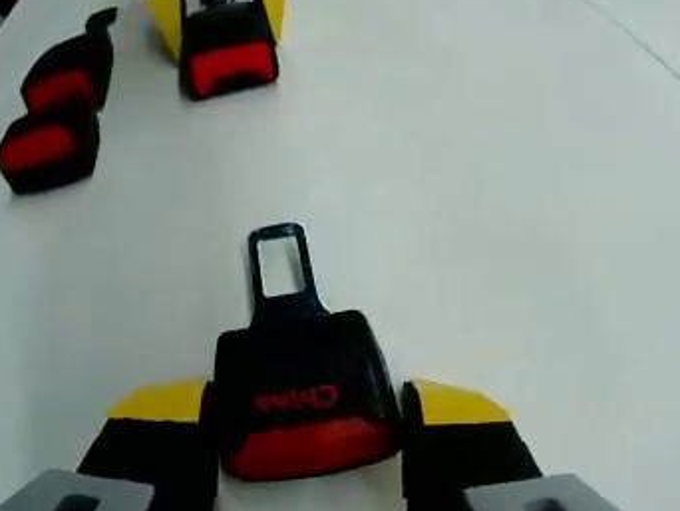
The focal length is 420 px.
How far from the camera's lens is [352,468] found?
102 mm

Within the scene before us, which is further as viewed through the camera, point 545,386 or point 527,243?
point 527,243

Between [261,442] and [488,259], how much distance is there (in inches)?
4.13

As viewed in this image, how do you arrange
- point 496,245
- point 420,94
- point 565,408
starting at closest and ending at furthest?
point 565,408
point 496,245
point 420,94

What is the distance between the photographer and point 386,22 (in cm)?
24.2

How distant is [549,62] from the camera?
22.3cm

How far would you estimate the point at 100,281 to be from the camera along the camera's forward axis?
149 mm

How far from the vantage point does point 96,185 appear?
0.569 ft

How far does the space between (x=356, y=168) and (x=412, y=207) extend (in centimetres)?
3.1

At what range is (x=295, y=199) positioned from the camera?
16.9 centimetres

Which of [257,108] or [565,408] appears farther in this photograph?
[257,108]

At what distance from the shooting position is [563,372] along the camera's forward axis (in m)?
0.131

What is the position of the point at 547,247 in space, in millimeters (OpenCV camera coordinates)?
(85, -1, 157)

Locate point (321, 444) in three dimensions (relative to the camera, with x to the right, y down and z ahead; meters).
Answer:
(-0.004, 0.048, 0.099)

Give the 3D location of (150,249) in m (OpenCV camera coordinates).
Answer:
(-0.076, -0.001, 0.157)

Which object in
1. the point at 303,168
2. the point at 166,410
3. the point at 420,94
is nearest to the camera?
the point at 166,410

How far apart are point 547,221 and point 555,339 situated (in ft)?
0.170

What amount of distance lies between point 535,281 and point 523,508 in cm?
10.6

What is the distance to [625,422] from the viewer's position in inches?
4.69

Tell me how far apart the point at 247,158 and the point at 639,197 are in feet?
0.632

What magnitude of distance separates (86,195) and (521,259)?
19.3cm

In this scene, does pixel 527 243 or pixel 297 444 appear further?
pixel 527 243

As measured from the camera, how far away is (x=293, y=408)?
0.102 meters
